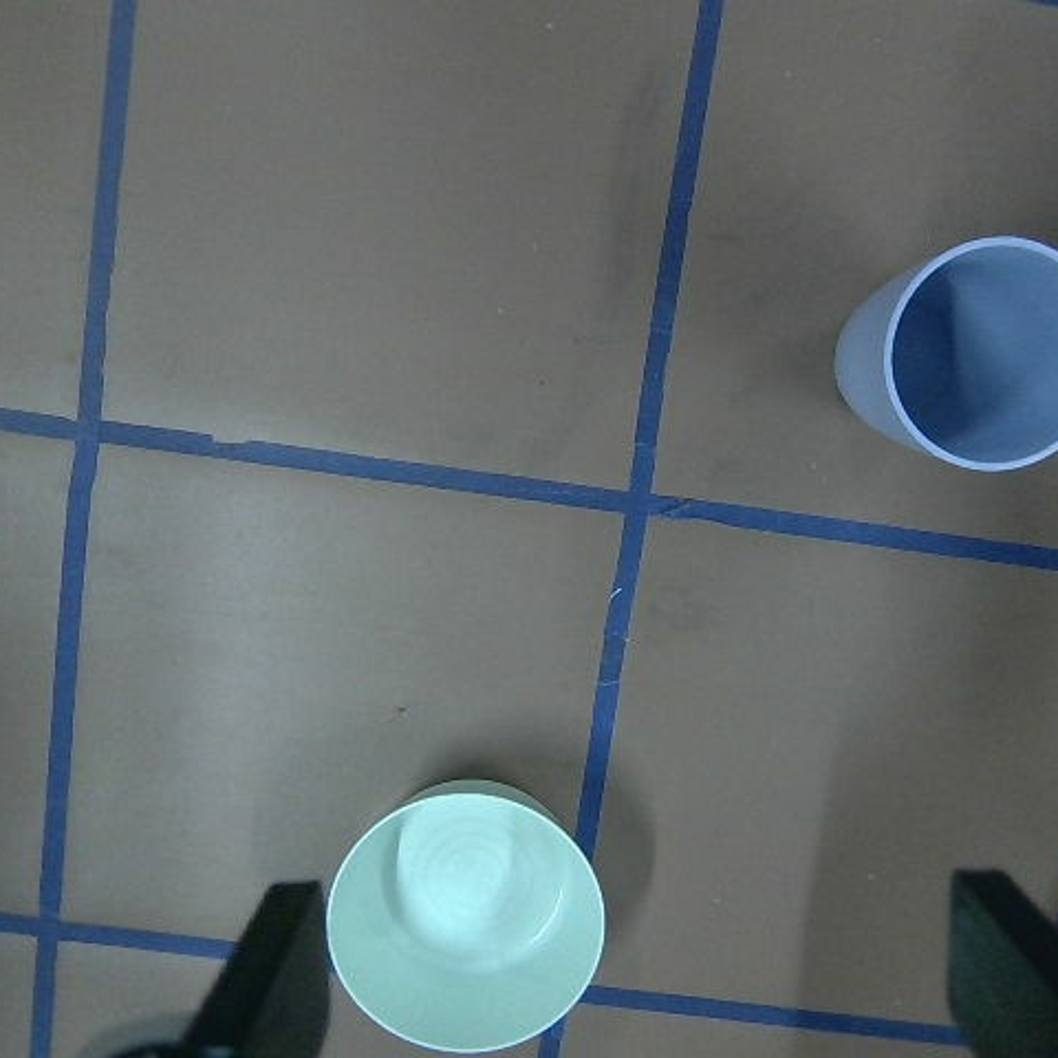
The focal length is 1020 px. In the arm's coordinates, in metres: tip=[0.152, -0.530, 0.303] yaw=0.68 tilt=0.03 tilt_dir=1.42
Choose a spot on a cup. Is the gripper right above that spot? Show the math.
Cup: at (975, 358)
Spot straight below the gripper: (572, 609)
Offset right in the image ≈ 0.168 m
Offset up in the image ≈ 0.103 m
Image right, in the arm's axes = (cos(yaw), sin(yaw)) = (cos(0.68), sin(0.68)) = (0.778, 0.629)
Image up, in the arm's axes = (-sin(yaw), cos(yaw)) = (-0.629, 0.778)
Move = offset right · image right + offset up · image up = 0.168 · (0.778, 0.629) + 0.103 · (-0.629, 0.778) = (0.066, 0.186) m
New position = tip + move = (0.152, -0.530) + (0.066, 0.186) = (0.218, -0.344) m
Length of the move = √(0.066² + 0.186²) = 0.197 m
Lined up (within 0.02 m)? 0.197 ≥ 0.02, so no
